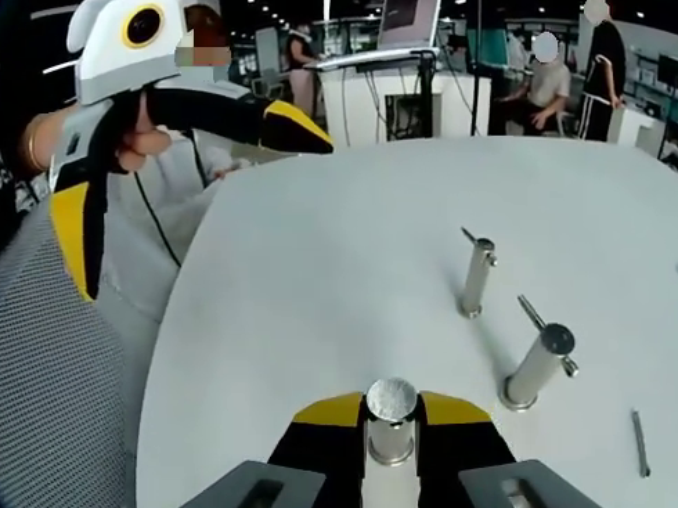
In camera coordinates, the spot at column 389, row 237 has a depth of 286 millimetres.
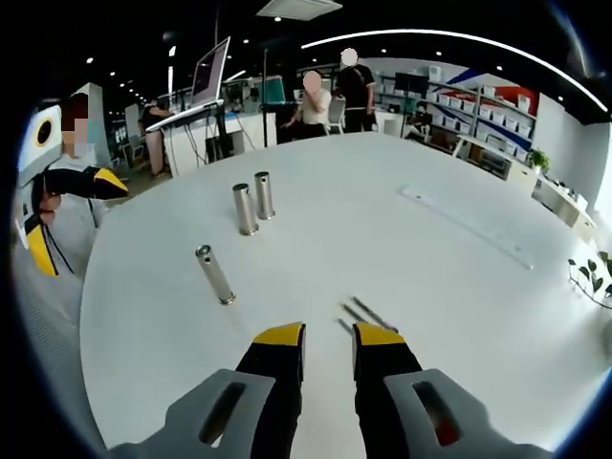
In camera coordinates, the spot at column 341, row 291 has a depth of 187 millimetres.
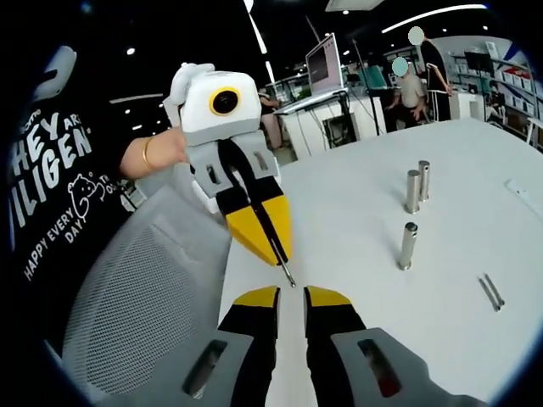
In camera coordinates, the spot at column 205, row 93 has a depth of 113 millimetres.
